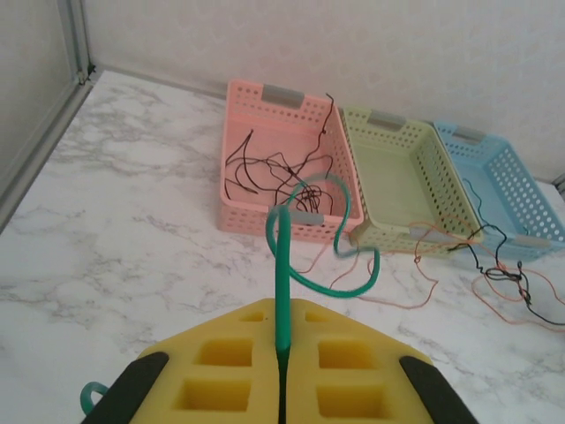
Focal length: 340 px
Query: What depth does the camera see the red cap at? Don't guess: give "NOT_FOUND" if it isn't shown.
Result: NOT_FOUND
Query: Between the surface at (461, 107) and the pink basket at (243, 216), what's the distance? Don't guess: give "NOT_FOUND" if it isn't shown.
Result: 0.58 m
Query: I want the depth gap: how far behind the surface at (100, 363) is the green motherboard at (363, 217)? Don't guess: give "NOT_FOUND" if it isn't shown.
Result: NOT_FOUND
